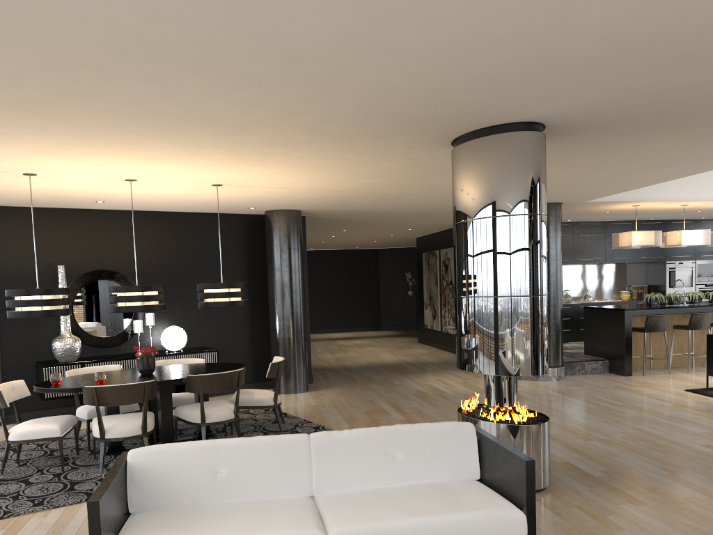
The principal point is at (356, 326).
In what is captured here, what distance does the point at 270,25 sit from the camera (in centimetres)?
263

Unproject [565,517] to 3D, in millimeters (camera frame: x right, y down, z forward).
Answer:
(1407, 1287, 4149)

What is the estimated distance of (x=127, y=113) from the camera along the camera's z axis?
3.85m

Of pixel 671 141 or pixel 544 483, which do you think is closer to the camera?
pixel 544 483

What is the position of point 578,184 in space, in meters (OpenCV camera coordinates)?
(2.73, -1.75, 7.55)

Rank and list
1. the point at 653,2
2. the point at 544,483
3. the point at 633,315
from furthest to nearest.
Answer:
the point at 633,315, the point at 544,483, the point at 653,2

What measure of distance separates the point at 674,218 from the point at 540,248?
10.1 m

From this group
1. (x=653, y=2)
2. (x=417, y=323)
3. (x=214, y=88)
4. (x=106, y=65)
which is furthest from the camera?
(x=417, y=323)

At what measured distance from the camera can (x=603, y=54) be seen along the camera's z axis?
312cm

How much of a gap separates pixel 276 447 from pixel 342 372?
7.94 metres

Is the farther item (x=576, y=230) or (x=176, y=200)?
(x=576, y=230)

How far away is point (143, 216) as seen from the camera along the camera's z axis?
857 centimetres

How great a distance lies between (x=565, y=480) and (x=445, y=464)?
1.89 meters

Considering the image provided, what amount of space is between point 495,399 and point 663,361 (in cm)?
696

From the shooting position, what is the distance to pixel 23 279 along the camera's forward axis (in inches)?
307

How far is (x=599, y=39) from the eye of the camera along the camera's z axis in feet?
9.56

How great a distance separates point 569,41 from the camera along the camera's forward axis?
2.93 meters

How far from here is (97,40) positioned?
2.72m

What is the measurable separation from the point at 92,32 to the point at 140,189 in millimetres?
4360

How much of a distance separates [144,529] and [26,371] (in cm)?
594

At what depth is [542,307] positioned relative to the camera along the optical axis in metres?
4.54

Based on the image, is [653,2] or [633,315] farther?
[633,315]

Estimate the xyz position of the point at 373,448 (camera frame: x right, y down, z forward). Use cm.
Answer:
(9, 68, 341)
